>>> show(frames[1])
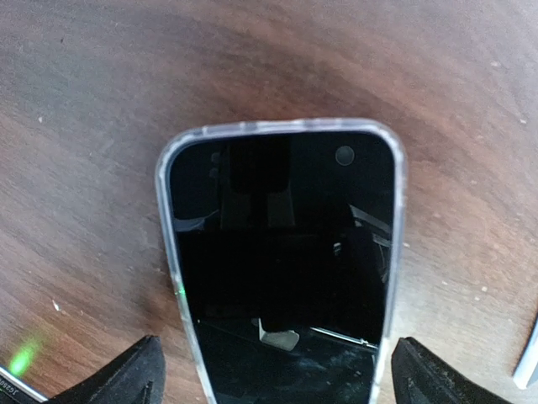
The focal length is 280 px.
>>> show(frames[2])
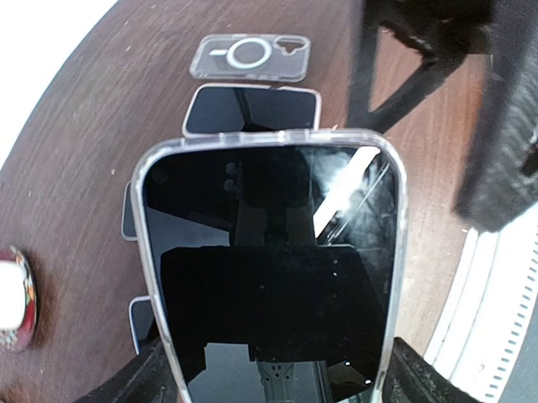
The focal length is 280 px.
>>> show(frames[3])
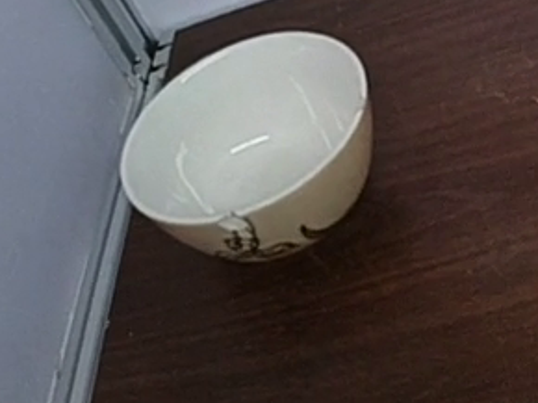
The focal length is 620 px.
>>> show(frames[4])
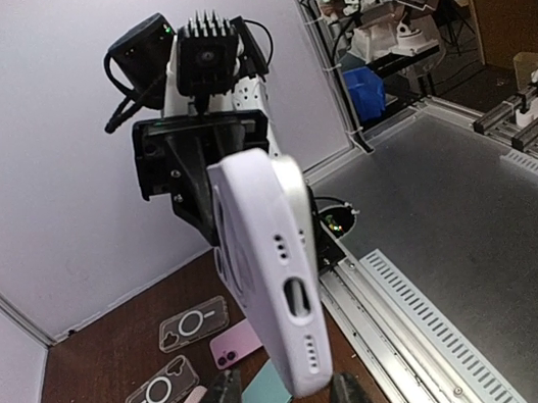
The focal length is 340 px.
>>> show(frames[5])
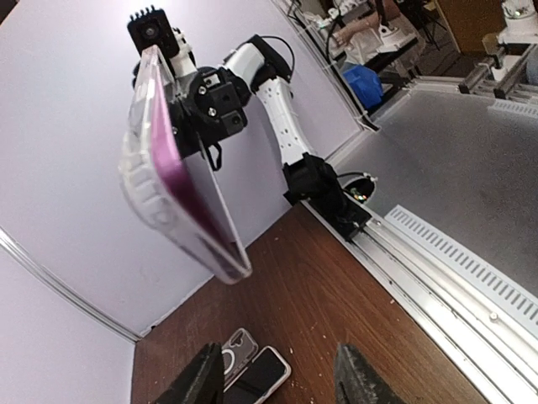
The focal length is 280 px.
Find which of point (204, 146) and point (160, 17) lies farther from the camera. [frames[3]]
Point (160, 17).
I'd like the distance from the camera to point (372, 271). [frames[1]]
9.9 centimeters.
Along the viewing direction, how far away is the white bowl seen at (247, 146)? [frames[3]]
31.9 centimeters.
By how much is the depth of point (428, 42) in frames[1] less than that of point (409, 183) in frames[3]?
21.9 centimeters.
